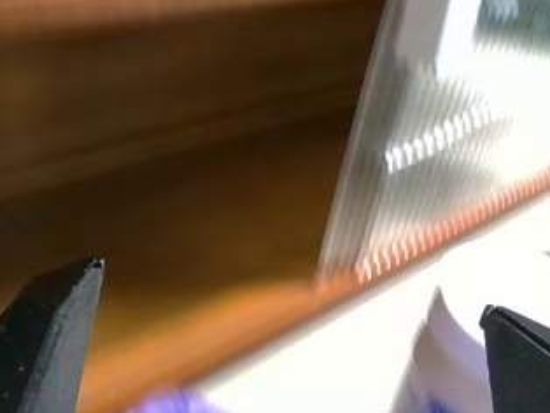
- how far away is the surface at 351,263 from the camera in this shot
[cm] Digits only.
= 33.8
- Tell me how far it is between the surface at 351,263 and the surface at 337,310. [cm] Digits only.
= 2.4
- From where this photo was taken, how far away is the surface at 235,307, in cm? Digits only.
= 31.1
